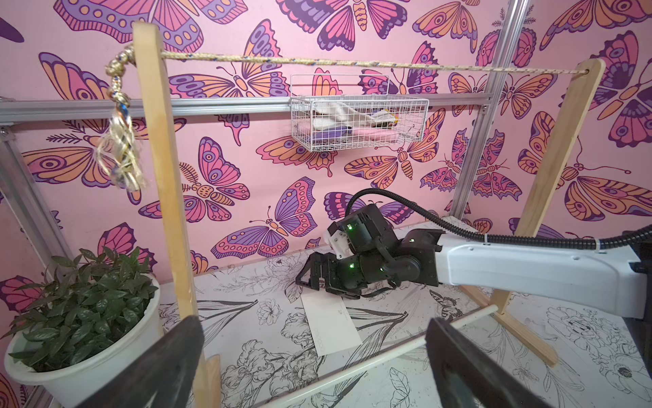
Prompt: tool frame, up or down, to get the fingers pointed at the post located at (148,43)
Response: up

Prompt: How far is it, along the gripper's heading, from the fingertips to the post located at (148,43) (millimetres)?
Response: 92

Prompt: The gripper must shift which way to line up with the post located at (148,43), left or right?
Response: left

